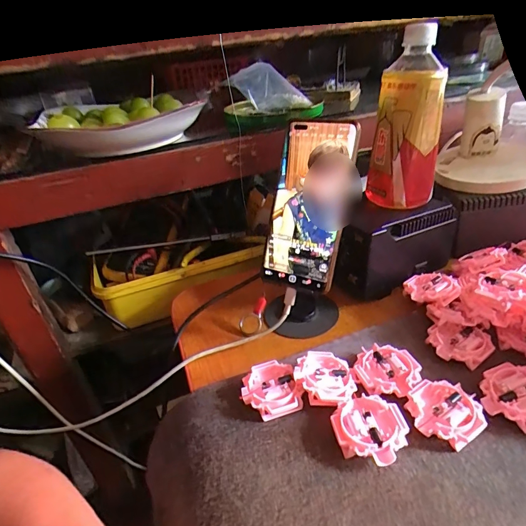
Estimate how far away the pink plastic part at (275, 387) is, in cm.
32.5
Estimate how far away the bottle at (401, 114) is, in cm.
41.9
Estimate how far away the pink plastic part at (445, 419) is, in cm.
29.3
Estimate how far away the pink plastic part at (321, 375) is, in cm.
32.6
